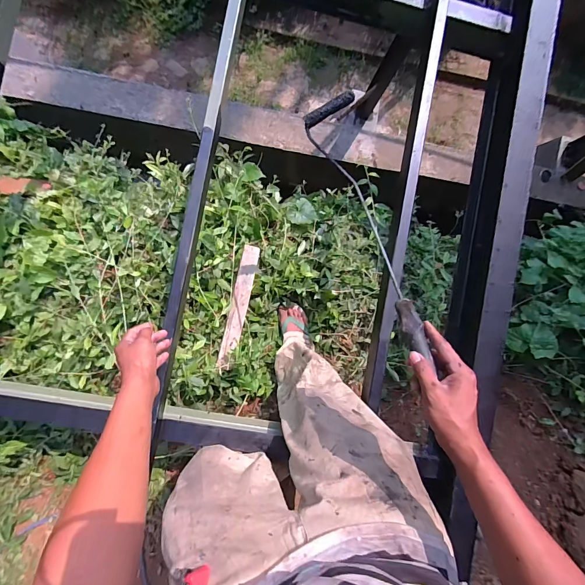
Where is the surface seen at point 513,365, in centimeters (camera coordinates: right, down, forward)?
(79.5, 26.1, 123.2)

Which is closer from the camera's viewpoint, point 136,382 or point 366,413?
point 136,382

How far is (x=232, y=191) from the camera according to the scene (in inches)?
44.22

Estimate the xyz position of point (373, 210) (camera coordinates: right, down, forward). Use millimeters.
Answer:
(328, -330, 1382)

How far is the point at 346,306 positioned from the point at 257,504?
74.0 cm

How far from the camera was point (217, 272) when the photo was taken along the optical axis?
109.5 cm

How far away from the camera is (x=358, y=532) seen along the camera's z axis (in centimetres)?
47.5

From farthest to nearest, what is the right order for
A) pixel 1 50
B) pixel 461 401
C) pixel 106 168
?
pixel 106 168, pixel 1 50, pixel 461 401

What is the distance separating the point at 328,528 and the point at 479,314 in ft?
2.100

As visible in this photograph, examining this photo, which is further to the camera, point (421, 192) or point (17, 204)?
point (421, 192)

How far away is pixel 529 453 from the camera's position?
1.207 metres

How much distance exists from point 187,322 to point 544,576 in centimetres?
94.3

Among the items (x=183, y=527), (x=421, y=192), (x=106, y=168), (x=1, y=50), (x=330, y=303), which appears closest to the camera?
(x=183, y=527)

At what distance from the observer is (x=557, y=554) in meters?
0.350

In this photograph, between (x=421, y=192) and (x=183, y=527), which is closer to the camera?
(x=183, y=527)

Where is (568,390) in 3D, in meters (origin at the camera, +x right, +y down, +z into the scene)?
(1.007, 0.356, 1.251)

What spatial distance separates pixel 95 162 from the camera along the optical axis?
1323mm

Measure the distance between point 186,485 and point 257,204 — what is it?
2.928ft

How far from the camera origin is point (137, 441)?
1.435 feet

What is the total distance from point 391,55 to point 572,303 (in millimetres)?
2051

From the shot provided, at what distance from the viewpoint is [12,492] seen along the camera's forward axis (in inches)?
41.58

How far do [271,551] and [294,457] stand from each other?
21.1 centimetres

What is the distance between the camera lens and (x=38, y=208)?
1075 mm
